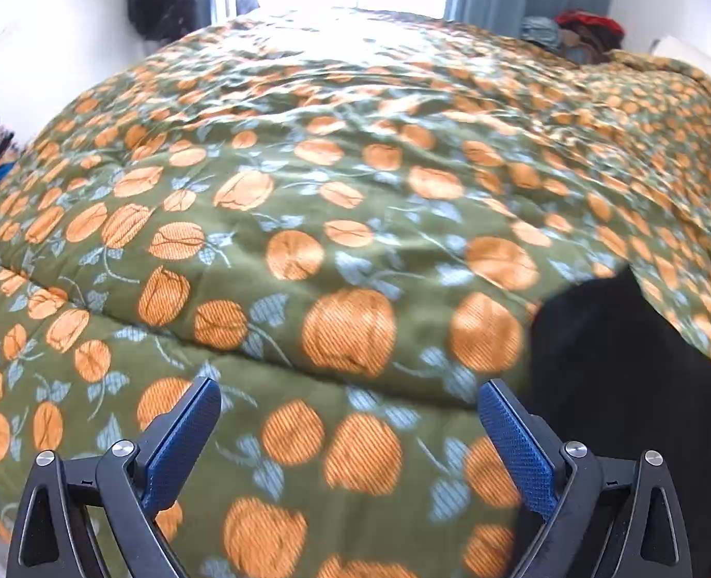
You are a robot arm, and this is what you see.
How far away does the spot at (417, 302) sit from the point where this was shot (centimeters)? No need to be exact. 18 centimetres
If I'm looking through this camera, how far away is the spot at (408, 55) (centimeters)? No need to be exact. 52 centimetres
The spot at (241, 167) or the spot at (234, 216), farther from camera? the spot at (241, 167)
Order the spot at (395, 500) and the spot at (426, 352) by distance to the camera: which is closest? the spot at (395, 500)
Distance from camera to the spot at (550, 187): does it exceed 10 centimetres? yes
